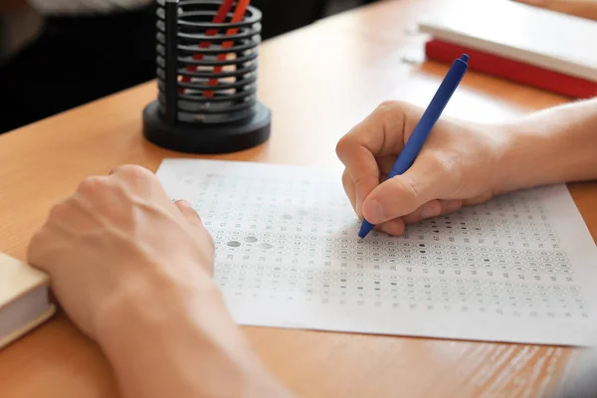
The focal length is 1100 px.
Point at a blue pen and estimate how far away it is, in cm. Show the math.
Pixel: (426, 123)
Opposite edges: (360, 237), (466, 56)
Apparent size = sqrt((466 - 360)^2 + (237 - 56)^2) = 210 px
Actual size ≈ 13.2 cm
Distance = focal length * actual size / apparent size = 1100 * 13.2 / 210 = 69.1 cm
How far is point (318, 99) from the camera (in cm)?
88.3
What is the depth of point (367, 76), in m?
0.933
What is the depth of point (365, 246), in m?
0.674
